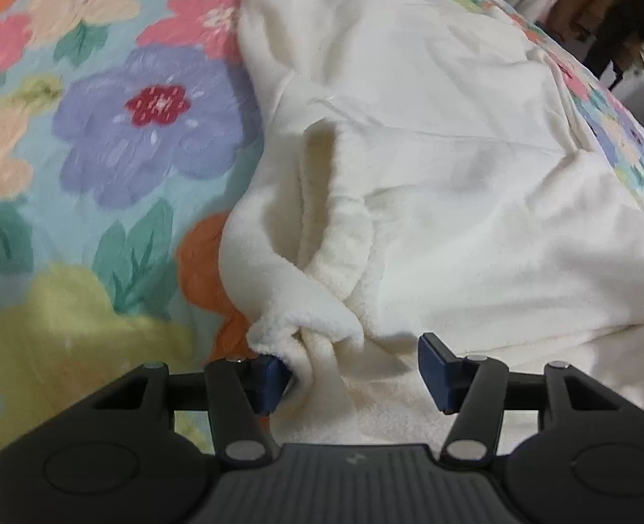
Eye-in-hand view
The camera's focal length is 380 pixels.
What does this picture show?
It shows a black gripper at a crumpled white fabric item lying on a colourful flower-patterned cloth.
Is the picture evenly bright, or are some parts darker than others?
The lighting is soft and uneven, with the lower part and the left side looking dimmer than the upper middle.
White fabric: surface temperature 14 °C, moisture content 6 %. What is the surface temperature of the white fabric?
The white fabric's surface temperature is 14 °C.
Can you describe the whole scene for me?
A soft white piece of fabric lies folded and rumpled on a light blue cloth printed with large colourful flowers. Two black gripper jaws reach in from the bottom edge, on either side of a bunched part of the white fabric. A dark, unclear shape is visible in the top right corner.
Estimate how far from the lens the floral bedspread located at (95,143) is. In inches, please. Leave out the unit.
8.3
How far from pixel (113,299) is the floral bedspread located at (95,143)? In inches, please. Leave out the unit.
4.4
